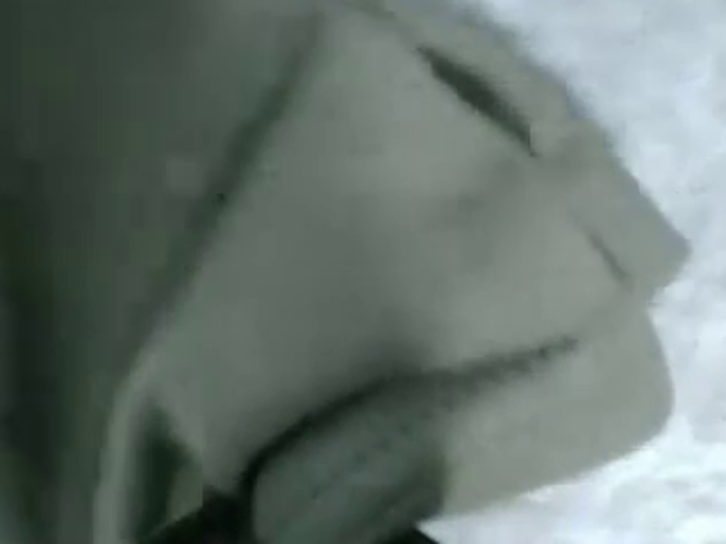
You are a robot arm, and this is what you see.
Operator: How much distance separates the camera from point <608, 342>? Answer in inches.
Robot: 4.7 inches
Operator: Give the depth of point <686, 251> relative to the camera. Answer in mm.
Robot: 120 millimetres
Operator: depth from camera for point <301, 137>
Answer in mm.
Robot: 103 millimetres
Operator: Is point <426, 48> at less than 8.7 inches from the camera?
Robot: Yes
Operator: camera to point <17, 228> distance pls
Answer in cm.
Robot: 10.6 centimetres
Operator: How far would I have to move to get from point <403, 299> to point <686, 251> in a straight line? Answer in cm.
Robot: 3.4 centimetres
